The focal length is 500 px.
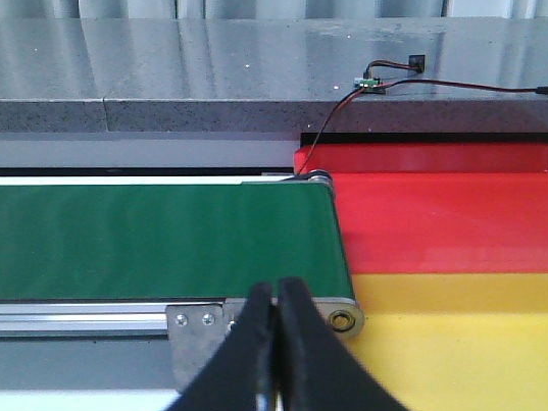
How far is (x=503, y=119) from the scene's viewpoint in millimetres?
555

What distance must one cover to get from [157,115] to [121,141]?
6.1 centimetres

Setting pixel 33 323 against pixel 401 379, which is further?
pixel 401 379

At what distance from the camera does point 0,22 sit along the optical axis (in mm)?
1022

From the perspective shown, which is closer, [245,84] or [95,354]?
[95,354]

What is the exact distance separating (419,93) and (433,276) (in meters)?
0.266

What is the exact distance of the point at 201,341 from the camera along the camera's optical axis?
0.991 ft

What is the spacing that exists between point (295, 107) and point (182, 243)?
261 mm

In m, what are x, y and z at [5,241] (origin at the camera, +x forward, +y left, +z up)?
(0.351, 0.185, -0.024)

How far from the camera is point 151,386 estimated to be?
0.326 metres

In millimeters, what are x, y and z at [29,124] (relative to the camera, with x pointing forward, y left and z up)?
(568, 277, 91)

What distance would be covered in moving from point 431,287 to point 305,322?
0.309 m

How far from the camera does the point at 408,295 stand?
380 millimetres

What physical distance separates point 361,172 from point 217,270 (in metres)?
0.318

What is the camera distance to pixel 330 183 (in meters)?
0.431

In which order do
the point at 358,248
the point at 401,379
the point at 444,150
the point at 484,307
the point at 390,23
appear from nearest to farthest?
the point at 401,379, the point at 484,307, the point at 358,248, the point at 444,150, the point at 390,23

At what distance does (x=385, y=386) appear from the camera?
1.058 ft

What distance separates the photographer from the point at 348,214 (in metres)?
0.512

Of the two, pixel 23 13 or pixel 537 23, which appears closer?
pixel 537 23

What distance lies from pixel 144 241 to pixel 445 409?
21.9 cm

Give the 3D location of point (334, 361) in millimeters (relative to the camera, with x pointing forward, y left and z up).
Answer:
(80, -9, -24)

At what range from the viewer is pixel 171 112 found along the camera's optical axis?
0.558m

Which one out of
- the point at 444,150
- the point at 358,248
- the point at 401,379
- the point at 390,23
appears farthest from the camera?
the point at 390,23
